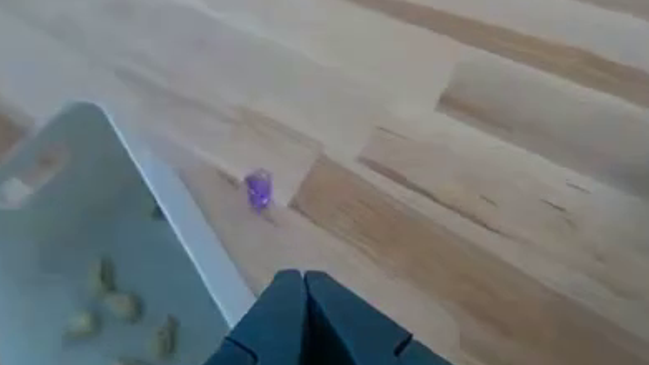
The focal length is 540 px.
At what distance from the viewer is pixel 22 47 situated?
432 mm

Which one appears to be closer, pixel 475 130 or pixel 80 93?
pixel 475 130

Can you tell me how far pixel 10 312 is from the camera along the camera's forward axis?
0.310 m

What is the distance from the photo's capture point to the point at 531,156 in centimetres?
29.4

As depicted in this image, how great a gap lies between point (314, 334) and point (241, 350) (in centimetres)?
1.9

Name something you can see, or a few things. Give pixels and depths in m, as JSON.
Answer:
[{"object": "grey tray", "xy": [48, 218], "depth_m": 0.327}]

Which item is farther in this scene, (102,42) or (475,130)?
(102,42)

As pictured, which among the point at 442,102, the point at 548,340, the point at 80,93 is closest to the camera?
the point at 548,340

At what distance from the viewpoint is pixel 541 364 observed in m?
0.262

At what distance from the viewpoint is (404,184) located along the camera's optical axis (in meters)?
0.307

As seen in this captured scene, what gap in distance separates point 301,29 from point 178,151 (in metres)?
0.115

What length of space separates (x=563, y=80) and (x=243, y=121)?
0.184 m

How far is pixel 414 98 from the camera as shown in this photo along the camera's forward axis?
1.055 feet

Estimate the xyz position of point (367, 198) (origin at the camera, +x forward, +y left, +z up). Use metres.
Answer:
(0.310, -0.023, -0.009)

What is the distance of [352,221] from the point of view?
0.308 metres

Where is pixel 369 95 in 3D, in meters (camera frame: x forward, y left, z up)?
(0.330, -0.025, 0.052)

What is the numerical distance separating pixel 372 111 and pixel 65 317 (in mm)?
238

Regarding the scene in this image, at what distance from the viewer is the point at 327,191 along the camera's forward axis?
0.317 metres
